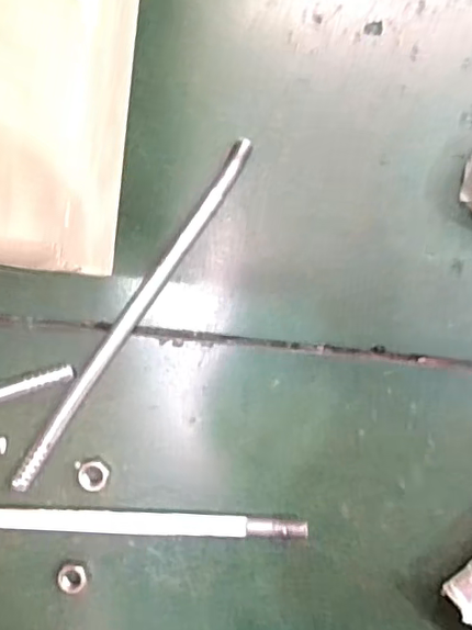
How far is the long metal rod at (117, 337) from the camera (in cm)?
39.5
